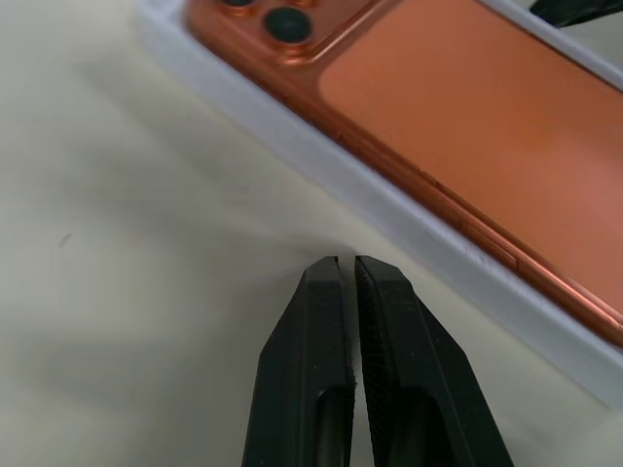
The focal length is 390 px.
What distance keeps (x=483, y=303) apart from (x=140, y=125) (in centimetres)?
10.6

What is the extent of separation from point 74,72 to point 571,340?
14.5 cm

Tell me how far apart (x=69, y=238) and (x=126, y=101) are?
4.1 centimetres

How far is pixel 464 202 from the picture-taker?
9.1 centimetres

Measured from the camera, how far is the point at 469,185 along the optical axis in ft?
0.30

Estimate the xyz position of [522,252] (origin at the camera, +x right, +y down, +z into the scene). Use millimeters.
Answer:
(50, 4, 90)

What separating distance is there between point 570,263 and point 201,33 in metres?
0.11

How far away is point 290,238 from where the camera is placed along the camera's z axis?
0.10 m

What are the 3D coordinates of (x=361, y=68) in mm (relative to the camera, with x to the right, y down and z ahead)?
(13, -44, 100)

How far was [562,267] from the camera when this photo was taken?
0.292ft

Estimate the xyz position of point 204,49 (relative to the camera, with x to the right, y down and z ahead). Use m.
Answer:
(-0.029, -0.051, 0.104)

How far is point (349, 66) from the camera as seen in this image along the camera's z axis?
10.0cm

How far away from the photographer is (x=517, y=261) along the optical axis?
0.09 m

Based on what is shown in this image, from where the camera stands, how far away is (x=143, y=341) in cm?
8.9

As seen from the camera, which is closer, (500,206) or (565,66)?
(500,206)

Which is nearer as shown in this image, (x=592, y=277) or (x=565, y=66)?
(x=592, y=277)

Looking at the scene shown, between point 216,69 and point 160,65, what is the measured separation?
0.066ft

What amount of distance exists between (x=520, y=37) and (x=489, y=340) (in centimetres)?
9.5

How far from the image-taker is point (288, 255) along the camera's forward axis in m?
0.10

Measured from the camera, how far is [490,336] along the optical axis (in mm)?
101
